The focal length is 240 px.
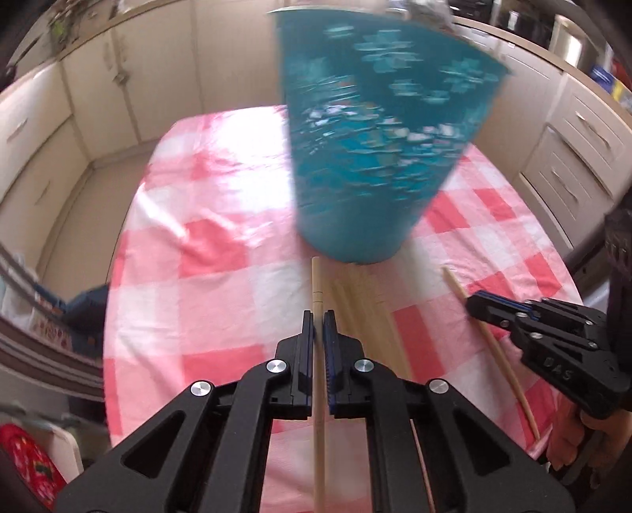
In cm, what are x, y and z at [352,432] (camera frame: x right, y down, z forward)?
(2.2, 10.2, 11.3)

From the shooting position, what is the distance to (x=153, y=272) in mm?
159

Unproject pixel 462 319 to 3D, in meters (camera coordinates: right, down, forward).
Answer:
(0.114, 0.049, 0.159)

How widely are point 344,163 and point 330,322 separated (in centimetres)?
7.3

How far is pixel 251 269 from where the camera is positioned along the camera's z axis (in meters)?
0.171

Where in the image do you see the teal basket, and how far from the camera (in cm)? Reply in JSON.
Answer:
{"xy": [375, 150], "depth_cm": 9.5}

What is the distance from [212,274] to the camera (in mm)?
165

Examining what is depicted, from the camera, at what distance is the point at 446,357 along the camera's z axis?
0.464 ft

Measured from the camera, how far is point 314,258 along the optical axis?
17.9 centimetres

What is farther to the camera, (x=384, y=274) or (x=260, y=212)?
(x=260, y=212)

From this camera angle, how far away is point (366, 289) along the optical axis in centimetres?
16.9

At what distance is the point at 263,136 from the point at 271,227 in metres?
0.150

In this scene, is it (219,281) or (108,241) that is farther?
(108,241)

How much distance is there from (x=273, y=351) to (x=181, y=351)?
61 mm

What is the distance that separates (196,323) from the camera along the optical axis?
0.143 metres

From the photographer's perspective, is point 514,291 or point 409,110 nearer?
point 409,110

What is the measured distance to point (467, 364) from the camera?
13.8 cm

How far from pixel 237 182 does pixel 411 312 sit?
19.3 centimetres
